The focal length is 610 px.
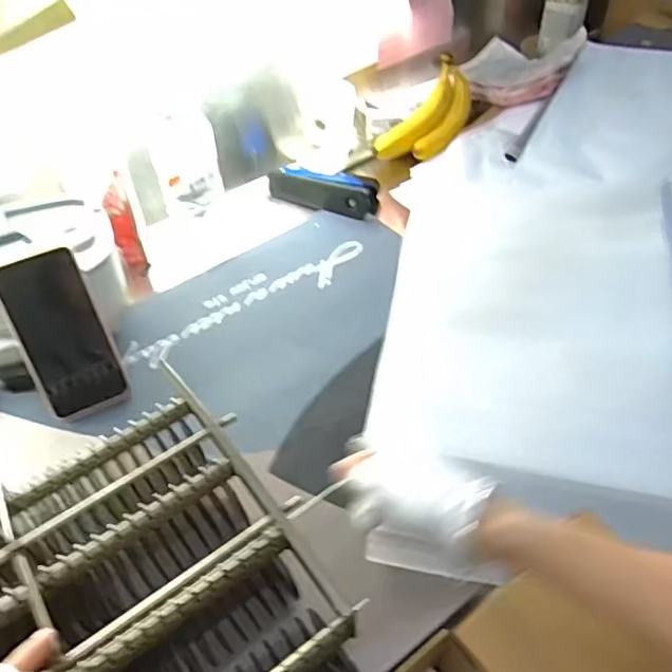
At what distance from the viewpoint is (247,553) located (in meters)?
0.43

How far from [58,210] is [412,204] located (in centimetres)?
43.0

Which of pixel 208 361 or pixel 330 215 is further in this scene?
pixel 330 215

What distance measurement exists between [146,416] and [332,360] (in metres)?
0.21

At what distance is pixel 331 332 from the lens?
664mm

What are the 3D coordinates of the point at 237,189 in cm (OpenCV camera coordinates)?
(-14.3, -21.1, 87.8)

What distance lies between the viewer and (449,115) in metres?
0.89

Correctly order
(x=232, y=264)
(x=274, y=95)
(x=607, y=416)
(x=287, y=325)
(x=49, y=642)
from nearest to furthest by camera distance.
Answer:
1. (x=49, y=642)
2. (x=607, y=416)
3. (x=287, y=325)
4. (x=232, y=264)
5. (x=274, y=95)

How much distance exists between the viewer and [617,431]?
59.1cm

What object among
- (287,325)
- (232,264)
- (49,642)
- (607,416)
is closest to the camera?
(49,642)

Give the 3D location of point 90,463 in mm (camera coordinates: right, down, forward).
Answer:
(-196, 102, 486)

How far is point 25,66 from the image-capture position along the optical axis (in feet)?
2.02

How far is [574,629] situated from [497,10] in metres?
1.05

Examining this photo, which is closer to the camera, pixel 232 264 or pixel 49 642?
pixel 49 642

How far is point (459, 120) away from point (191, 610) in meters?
0.76

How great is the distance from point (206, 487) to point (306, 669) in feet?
0.50

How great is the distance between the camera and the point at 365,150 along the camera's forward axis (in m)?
0.88

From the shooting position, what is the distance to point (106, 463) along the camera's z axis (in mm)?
483

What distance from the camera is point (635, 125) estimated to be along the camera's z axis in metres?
0.78

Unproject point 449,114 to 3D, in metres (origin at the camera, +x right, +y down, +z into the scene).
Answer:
(0.167, -0.325, 0.892)

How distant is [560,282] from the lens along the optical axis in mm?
686

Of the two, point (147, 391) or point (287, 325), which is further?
point (287, 325)

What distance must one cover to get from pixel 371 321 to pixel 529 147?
372 millimetres
